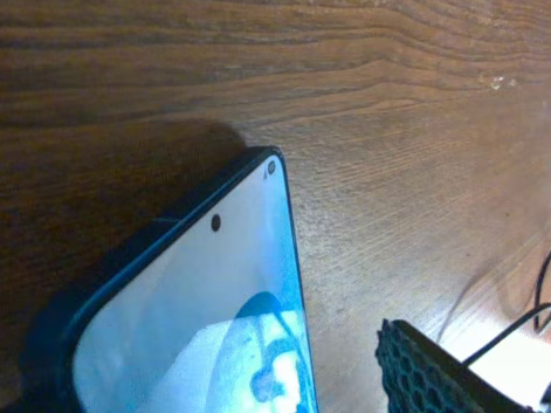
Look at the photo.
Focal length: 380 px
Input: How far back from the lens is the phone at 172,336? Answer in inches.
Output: around 3.2 inches
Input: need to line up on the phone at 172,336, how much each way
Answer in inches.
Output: left by 0.9 inches / up by 0.4 inches
